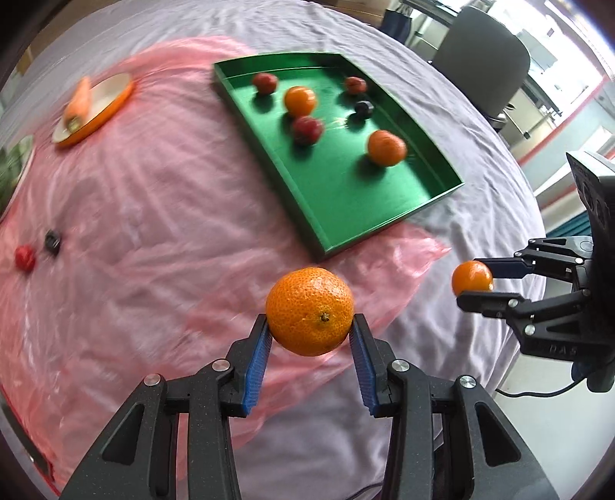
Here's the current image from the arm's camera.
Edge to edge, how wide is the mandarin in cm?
4.3 centimeters

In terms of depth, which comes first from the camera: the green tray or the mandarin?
the mandarin

